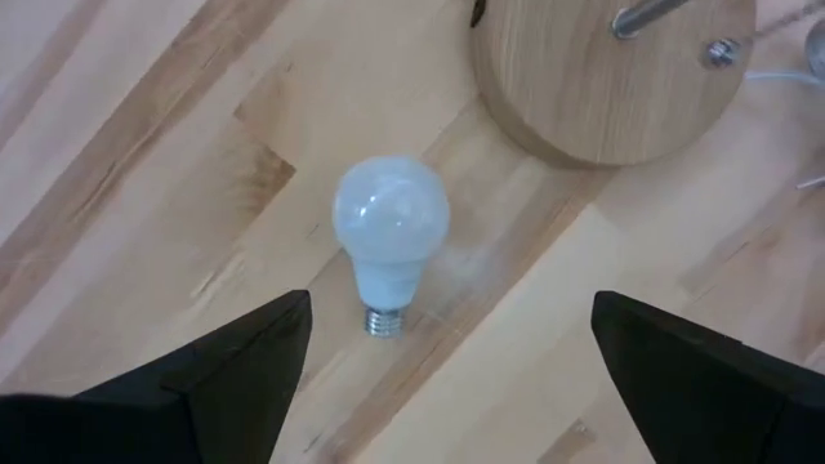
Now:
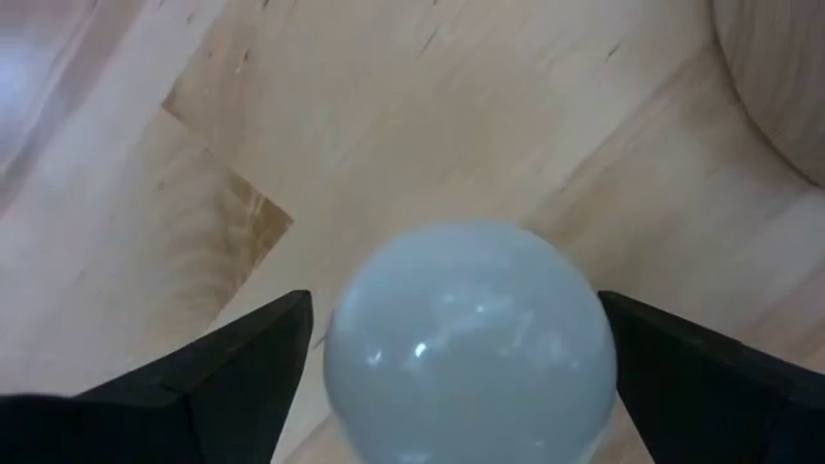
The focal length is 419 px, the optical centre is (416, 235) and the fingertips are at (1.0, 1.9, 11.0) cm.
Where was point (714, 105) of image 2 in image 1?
[485, 118]
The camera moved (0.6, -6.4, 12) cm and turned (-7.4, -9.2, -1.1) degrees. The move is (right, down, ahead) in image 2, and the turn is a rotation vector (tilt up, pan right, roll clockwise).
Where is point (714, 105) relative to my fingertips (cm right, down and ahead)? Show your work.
Match in image 1: (485, 118)
Lens distortion: small
Corrected for the turn = (485, 118) rotated by (7.4, 9.2, 1.1) degrees = (565, 53)
Parallax in x = 565 - 714 = -149 px
Pixels from centre = 565 - 416 = 149 px
Depth = (focal length * move right - pixels from centre * move ahead) / parallax = (419 * 0.6 - 149 * 12) / (-149) = (251.4 - 1788) / (-149) = -1536.6 / (-149) = 10.3 cm
Right of the camera ~ 7.5 cm
Down from the camera ~ -3.3 cm
From the fingertips = (right, down, depth) - fingertips = (7.5, -3.3, 10.3) - (1.0, 1.9, 11.0) = (6.5, -5.2, -0.7) cm
Between the fingers? no
